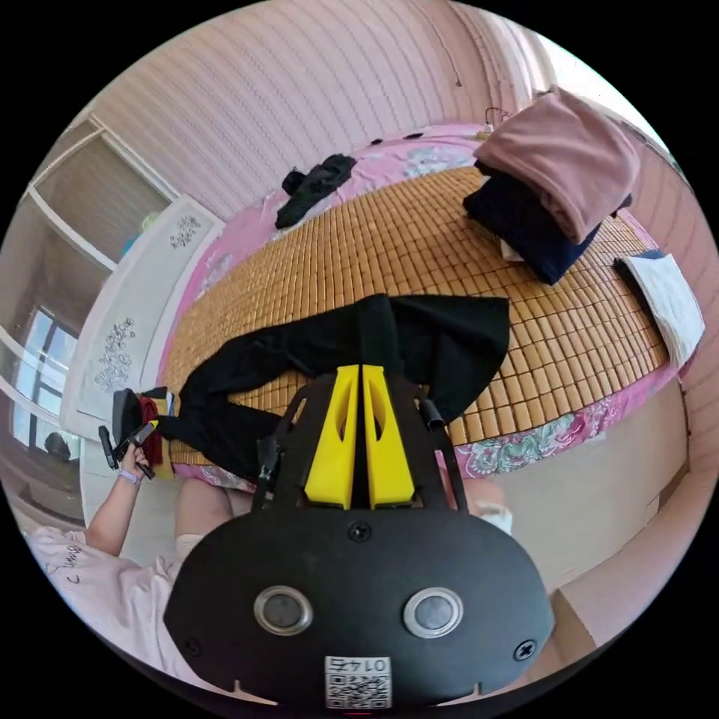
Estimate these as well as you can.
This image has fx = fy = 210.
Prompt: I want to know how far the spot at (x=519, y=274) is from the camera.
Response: The camera is separated from the spot at (x=519, y=274) by 0.302 metres.

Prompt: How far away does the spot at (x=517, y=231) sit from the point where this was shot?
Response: The range from the camera to the spot at (x=517, y=231) is 0.260 metres.

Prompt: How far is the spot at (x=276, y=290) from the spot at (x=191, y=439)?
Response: Between the spot at (x=276, y=290) and the spot at (x=191, y=439), the distance is 0.498 metres.

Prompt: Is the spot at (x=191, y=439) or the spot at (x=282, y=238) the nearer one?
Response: Measured from the camera, the closer of the spot at (x=191, y=439) and the spot at (x=282, y=238) is the spot at (x=191, y=439).

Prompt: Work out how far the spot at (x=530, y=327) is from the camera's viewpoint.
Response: In camera coordinates, the spot at (x=530, y=327) has a depth of 0.270 metres.

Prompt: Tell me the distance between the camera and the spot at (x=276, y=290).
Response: Along the camera's viewing axis, the spot at (x=276, y=290) is 0.569 metres out.

